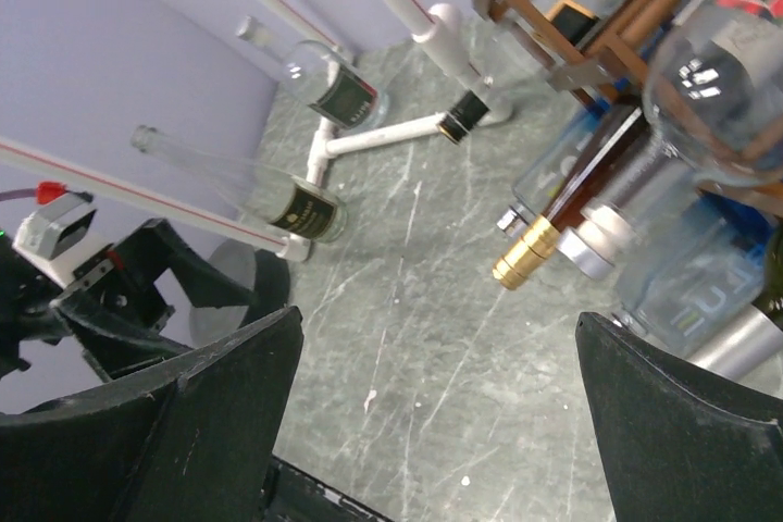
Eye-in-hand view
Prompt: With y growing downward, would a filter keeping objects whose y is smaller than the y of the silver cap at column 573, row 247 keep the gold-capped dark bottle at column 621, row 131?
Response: yes

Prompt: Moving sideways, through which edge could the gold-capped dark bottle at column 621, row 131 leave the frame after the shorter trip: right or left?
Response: right

